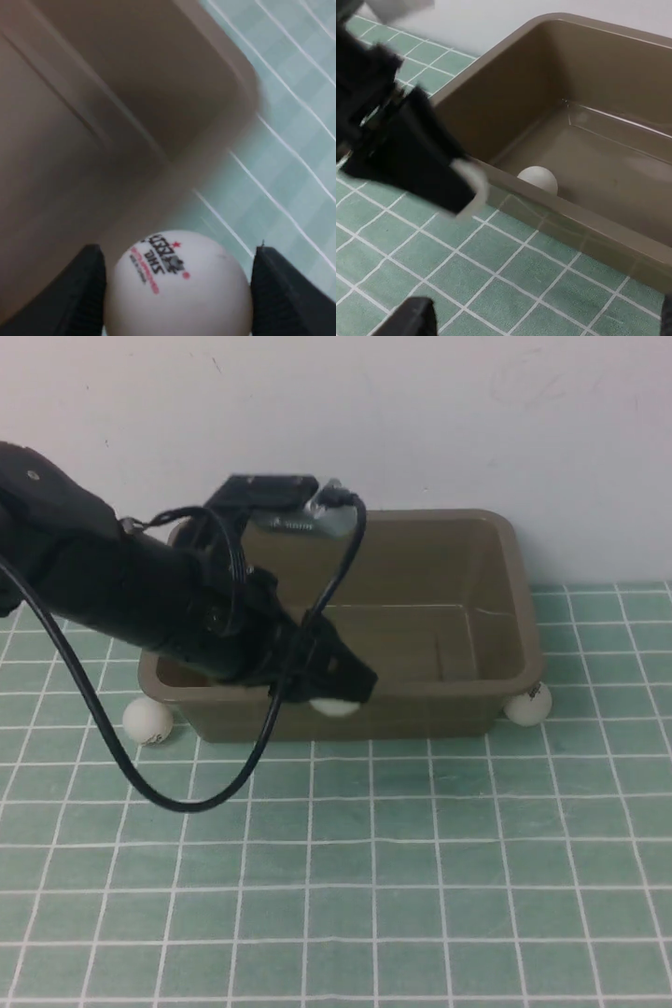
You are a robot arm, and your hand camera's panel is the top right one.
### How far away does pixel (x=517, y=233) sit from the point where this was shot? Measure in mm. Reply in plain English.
From the viewpoint of this photo, pixel (x=517, y=233) is 538 mm away.

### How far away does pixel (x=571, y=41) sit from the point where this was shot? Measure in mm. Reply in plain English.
From the viewpoint of this photo, pixel (x=571, y=41) is 617 mm away.

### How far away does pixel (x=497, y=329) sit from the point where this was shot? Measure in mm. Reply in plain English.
From the viewpoint of this photo, pixel (x=497, y=329) is 470 mm away.

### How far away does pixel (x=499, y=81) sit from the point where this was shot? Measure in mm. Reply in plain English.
From the viewpoint of this photo, pixel (x=499, y=81) is 602 mm away.

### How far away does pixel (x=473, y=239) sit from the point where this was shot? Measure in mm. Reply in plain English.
From the viewpoint of this photo, pixel (x=473, y=239) is 544 mm away.

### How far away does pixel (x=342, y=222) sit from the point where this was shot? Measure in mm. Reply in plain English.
From the viewpoint of this photo, pixel (x=342, y=222) is 591 mm away.

